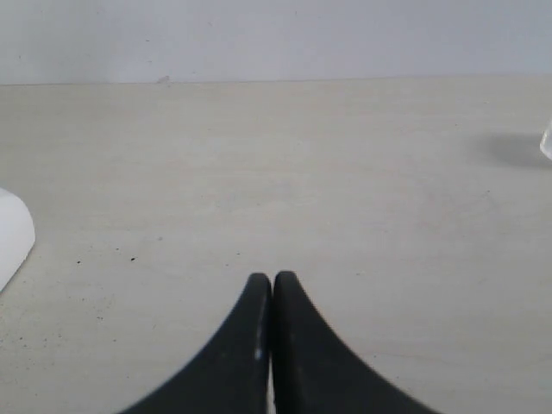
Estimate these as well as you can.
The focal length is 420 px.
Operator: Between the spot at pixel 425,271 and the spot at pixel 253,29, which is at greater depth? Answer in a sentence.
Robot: When the spot at pixel 425,271 and the spot at pixel 253,29 are compared by camera distance, the farther is the spot at pixel 253,29.
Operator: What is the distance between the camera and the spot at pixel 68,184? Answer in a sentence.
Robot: The camera's distance to the spot at pixel 68,184 comes out to 47.2 centimeters.
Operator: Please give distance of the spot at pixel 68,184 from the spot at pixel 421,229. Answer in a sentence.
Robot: distance from the spot at pixel 68,184 to the spot at pixel 421,229 is roughly 37.2 centimeters
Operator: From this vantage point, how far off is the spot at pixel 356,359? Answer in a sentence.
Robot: Judging by eye, the spot at pixel 356,359 is 7.7 centimeters from the camera.
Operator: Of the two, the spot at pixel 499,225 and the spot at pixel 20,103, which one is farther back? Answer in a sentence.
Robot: Comparing how far the spot at pixel 499,225 and the spot at pixel 20,103 are from the camera, the farther is the spot at pixel 20,103.
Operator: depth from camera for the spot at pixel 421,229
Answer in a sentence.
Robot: The range from the camera to the spot at pixel 421,229 is 38.2 centimeters.
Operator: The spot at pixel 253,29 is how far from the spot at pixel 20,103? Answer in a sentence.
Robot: Measured in 3D, the distance from the spot at pixel 20,103 to the spot at pixel 253,29 is 37.5 centimeters.
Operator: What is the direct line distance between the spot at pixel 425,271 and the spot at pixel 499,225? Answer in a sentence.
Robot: A string stretched from the spot at pixel 425,271 to the spot at pixel 499,225 would measure 9.5 centimeters.
